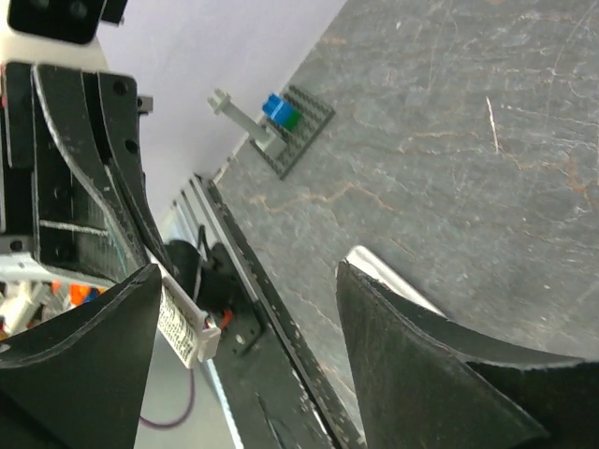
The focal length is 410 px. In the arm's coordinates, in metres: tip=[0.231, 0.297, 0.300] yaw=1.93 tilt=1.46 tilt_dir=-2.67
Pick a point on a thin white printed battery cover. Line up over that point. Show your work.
Thin white printed battery cover: pixel (194, 339)
Spot straight below the gripper: (494, 374)
Error right in the picture: about -0.015 m
Error up in the picture: about -0.024 m (as if seen from straight overhead; perspective puts the point's pixel above the landing spot)
Picture right, in the arm's axes = (cos(yaw), sin(yaw)) = (cos(1.93), sin(1.93)) = (-0.352, 0.936)
Picture up, in the arm's axes = (-sin(yaw), cos(yaw)) = (-0.936, -0.352)
Move = error right * picture right + error up * picture up = -0.015 * (-0.352, 0.936) + (-0.024) * (-0.936, -0.352) = (0.028, -0.006) m
New position = tip + move = (0.231, 0.297) + (0.028, -0.006) = (0.259, 0.291) m
Length of the move = sqrt(0.028^2 + (-0.006)^2) = 0.029 m
Lined up already (within 0.02 m)? 0.029 >= 0.02, so no
